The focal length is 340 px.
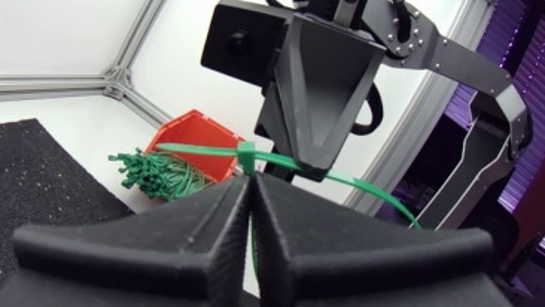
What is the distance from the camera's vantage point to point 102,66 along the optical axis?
31.59 inches

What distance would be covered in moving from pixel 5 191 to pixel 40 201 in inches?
2.09

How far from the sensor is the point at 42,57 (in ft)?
1.905

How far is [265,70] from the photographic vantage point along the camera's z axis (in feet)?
0.671

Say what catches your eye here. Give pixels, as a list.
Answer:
- cable tie [198, 148]

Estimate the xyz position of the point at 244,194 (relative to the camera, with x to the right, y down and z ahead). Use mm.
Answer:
(-7, 11, 92)

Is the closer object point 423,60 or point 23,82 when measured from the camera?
point 423,60

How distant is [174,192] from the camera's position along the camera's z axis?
0.499 meters

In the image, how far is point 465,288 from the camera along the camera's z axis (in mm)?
40

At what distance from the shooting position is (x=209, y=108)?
0.853 metres

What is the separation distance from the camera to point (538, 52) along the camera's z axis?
2050 millimetres

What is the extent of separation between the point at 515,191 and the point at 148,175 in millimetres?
2895

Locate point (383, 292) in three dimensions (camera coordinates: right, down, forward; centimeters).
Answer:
(1.5, 2.0, 4.3)

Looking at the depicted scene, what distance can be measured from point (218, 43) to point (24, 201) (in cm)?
35.6

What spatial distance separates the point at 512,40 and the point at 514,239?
5.927 ft

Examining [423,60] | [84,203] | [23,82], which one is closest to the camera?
[423,60]

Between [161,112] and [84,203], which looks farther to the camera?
[161,112]

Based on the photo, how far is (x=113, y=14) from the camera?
715mm
